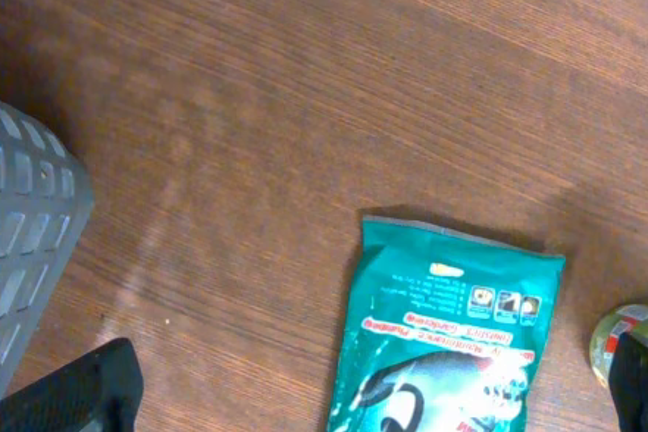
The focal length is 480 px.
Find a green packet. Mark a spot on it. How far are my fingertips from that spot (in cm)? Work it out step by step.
Where the fingertips would meet: at (374, 363), depth ≈ 9.5 cm
Green packet: at (454, 291), depth ≈ 31.2 cm
Ahead = object depth − fingertip depth = 31.2 − 9.5 = 21.7 cm
Right of the fingertips ≈ 5.0 cm
Down from the fingertips ≈ 3.0 cm
Total distance = √(ahead² + right² + down²) = √(21.7² + 5.0² + 3.0²) = 22.5 cm
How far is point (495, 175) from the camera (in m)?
0.35
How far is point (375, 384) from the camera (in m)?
0.32
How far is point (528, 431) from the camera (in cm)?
33.1
